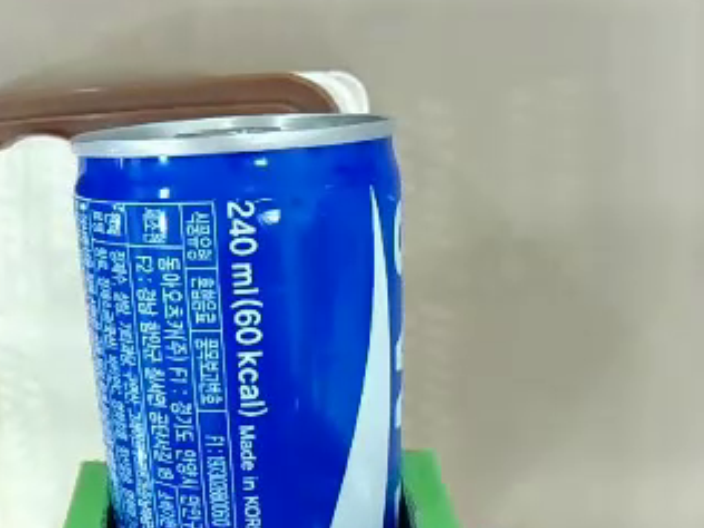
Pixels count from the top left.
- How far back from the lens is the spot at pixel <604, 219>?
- About 413 mm.
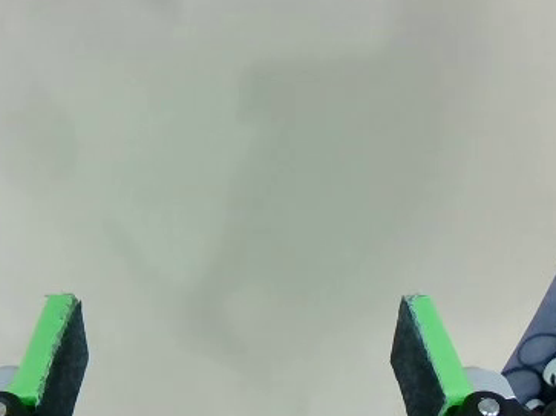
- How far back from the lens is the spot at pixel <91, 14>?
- About 283 mm.
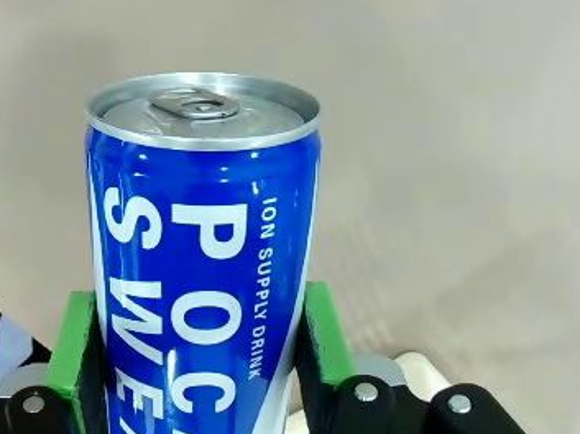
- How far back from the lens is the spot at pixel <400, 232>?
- About 454 mm.
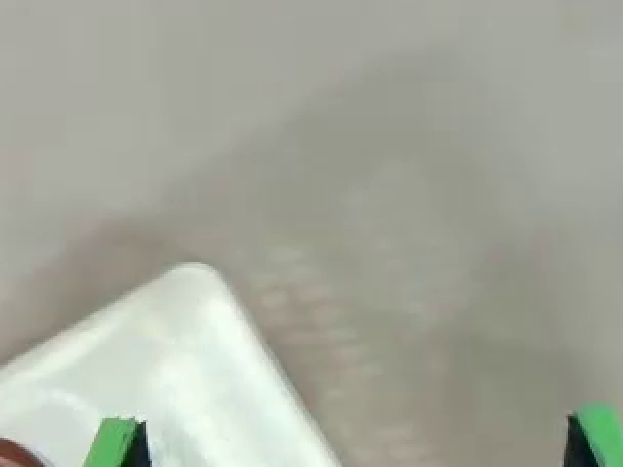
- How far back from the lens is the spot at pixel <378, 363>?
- About 364 mm.
